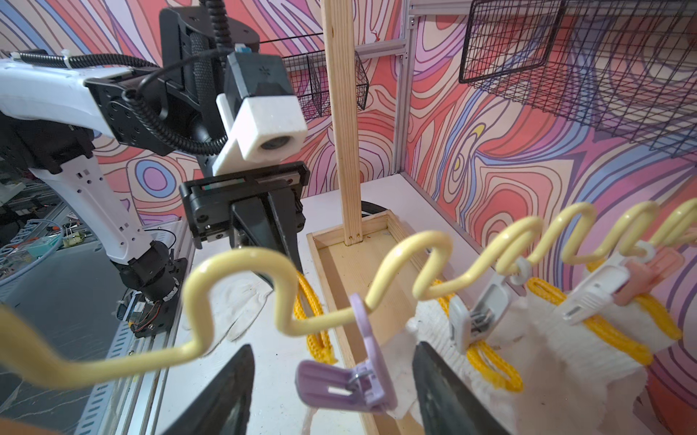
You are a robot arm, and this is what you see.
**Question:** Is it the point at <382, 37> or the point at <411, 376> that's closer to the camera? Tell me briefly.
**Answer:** the point at <411, 376>

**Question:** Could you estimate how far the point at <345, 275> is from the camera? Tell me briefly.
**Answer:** Roughly 22.7 inches.

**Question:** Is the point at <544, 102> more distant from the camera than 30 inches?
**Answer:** no

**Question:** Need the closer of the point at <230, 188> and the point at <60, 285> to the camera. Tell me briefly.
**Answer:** Closer: the point at <230, 188>

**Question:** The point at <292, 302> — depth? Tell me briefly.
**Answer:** Roughly 3.6 inches from the viewpoint.

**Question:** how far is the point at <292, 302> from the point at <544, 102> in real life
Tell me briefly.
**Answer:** Roughly 21.2 inches.

